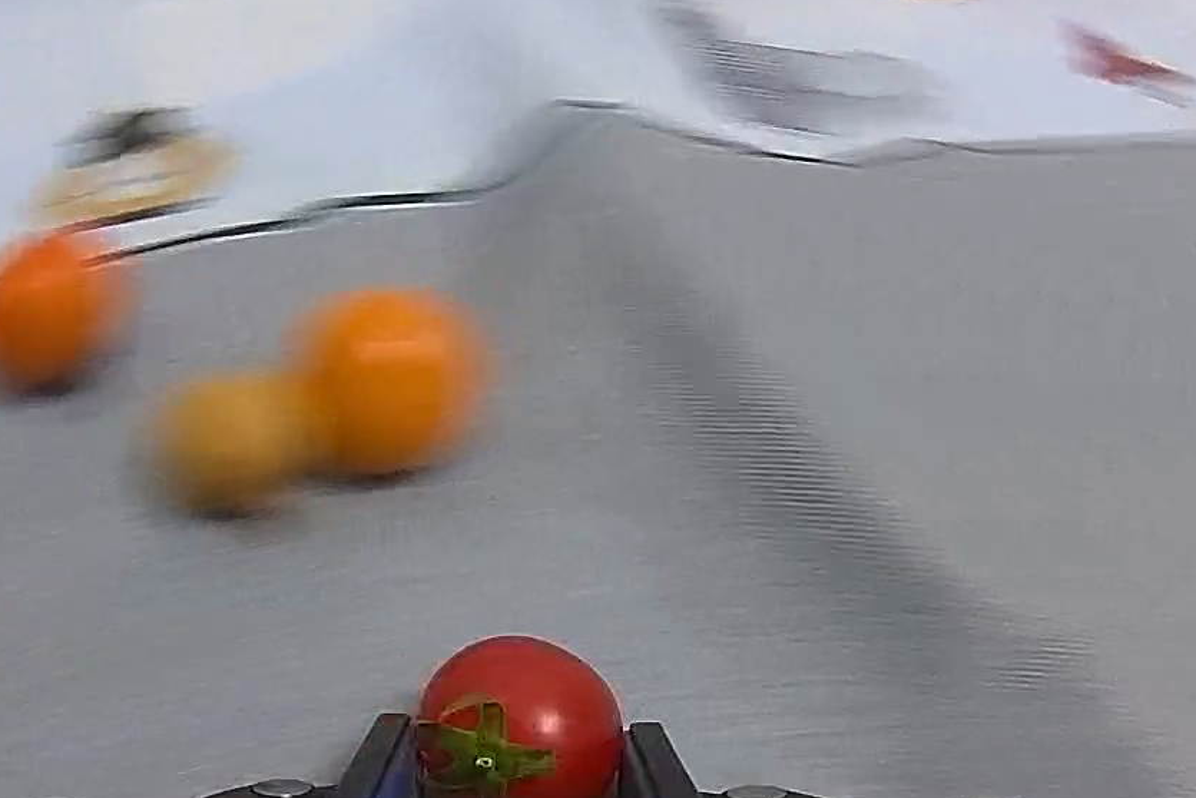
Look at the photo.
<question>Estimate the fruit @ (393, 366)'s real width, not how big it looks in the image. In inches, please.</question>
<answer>1.4 in</answer>
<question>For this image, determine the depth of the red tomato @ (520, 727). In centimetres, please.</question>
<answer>13.3 cm</answer>
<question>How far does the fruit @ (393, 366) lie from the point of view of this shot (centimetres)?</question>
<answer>21.1 cm</answer>
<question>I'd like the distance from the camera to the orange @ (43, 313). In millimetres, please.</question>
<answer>223 mm</answer>
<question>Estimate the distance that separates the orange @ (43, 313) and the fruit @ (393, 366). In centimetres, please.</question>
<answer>8.5 cm</answer>
